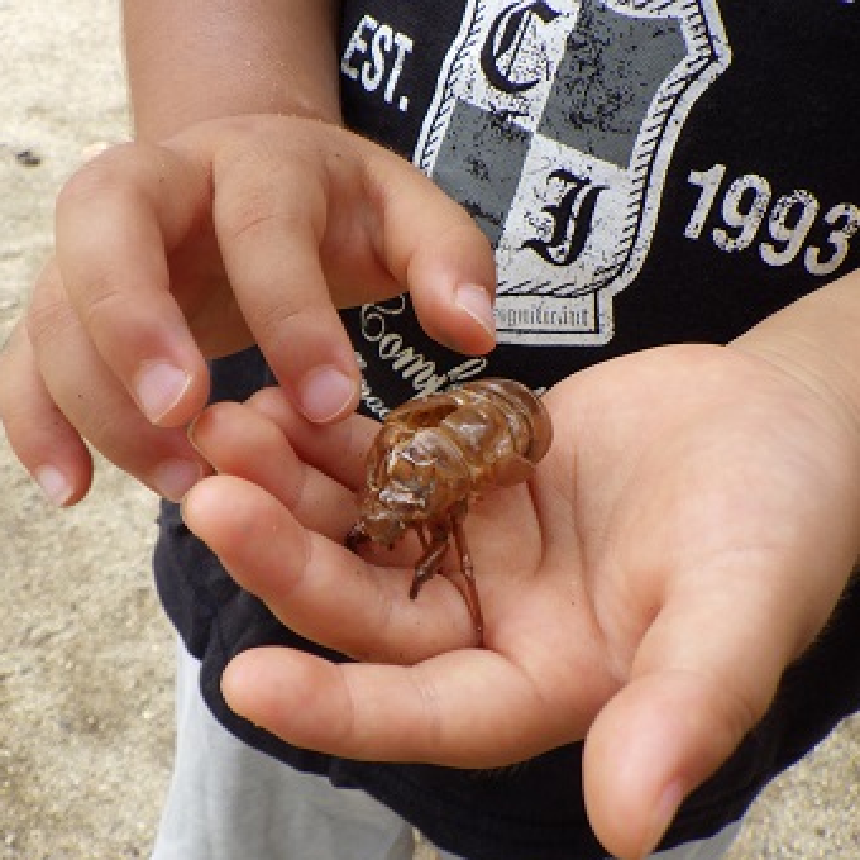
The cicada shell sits 9.3 inches from the camera.
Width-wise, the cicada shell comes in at 0.6 inches.
